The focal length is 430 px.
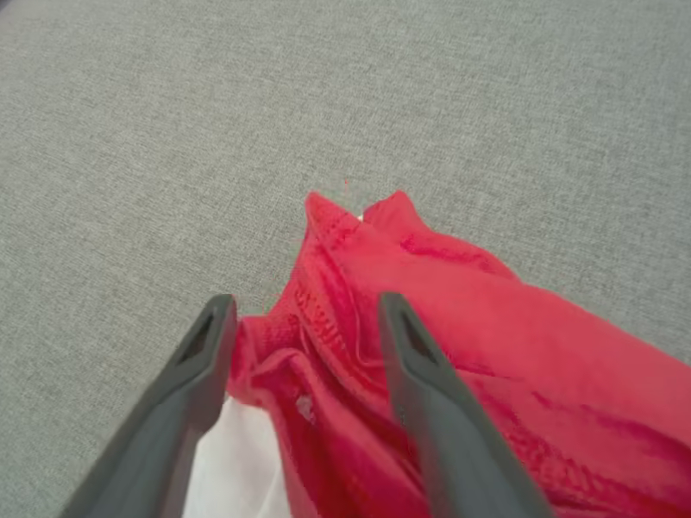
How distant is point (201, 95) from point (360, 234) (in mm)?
147

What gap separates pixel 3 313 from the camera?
190mm

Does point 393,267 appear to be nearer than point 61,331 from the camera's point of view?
Yes

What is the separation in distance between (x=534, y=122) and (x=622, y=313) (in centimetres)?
8.7

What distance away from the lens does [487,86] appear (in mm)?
206

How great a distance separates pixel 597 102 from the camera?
19.8 cm

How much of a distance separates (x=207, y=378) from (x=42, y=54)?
0.302 meters

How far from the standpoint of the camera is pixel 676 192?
176mm

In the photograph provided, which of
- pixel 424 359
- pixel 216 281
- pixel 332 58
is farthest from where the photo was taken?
pixel 332 58

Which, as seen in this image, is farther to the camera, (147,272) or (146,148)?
(146,148)

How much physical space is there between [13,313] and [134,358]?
0.077 metres

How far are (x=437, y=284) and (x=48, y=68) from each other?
0.938 ft

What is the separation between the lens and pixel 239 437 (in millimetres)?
145

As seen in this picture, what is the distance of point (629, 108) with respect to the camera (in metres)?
0.195

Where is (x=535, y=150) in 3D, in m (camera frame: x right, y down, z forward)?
(0.078, -0.045, 0.189)

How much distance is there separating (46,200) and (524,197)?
0.233m

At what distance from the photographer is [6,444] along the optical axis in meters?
0.169

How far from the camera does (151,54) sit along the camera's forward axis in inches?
9.62

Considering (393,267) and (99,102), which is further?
(99,102)

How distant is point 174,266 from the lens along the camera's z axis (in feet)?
0.609

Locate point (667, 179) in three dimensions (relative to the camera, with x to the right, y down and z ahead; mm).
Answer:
(124, -31, 179)

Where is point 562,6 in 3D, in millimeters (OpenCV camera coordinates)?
(107, -126, 226)

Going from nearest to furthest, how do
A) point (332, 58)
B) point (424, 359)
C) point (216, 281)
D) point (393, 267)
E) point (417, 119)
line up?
point (424, 359), point (393, 267), point (216, 281), point (417, 119), point (332, 58)
